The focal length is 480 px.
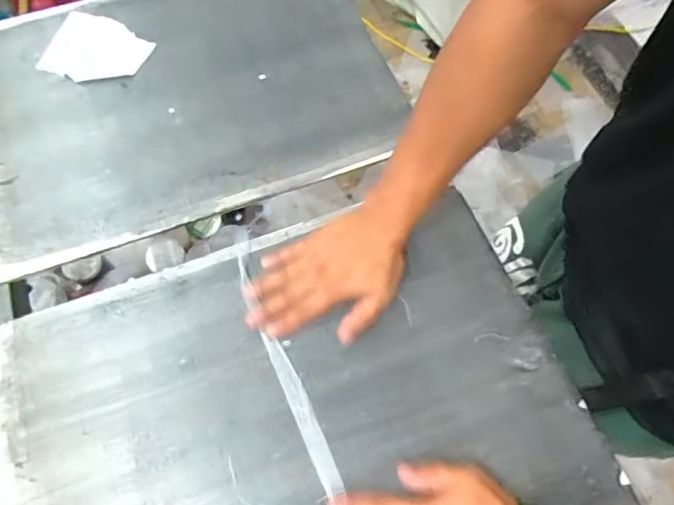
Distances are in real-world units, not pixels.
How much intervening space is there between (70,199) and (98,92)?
15.9 cm

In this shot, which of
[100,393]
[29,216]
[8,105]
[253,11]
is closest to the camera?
[100,393]

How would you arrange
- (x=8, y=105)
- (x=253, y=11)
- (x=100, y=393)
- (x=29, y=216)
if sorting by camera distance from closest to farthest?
(x=100, y=393)
(x=29, y=216)
(x=8, y=105)
(x=253, y=11)

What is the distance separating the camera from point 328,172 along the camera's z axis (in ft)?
1.924

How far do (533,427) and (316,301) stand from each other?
0.246 metres

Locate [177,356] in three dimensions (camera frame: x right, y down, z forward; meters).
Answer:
(-0.167, 0.108, 0.489)

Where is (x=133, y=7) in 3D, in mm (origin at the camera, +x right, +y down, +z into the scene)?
(-296, -357, 664)

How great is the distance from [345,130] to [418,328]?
0.864ft

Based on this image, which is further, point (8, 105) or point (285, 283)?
point (8, 105)

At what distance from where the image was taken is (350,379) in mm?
498

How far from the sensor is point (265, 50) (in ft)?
2.157

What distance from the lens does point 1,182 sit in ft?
1.801

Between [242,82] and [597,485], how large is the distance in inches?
23.69

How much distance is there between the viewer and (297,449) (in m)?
0.468

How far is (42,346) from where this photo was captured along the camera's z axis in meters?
0.484

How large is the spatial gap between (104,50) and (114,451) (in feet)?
1.675

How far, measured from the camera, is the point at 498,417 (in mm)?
495

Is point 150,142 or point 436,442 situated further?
point 150,142

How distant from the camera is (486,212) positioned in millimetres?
1543

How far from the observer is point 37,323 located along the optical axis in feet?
1.613

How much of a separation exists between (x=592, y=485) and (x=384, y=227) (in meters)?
0.310

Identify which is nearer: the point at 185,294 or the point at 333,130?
the point at 185,294

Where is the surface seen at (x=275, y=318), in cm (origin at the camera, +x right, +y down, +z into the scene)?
(-6.5, 6.9, 49.6)
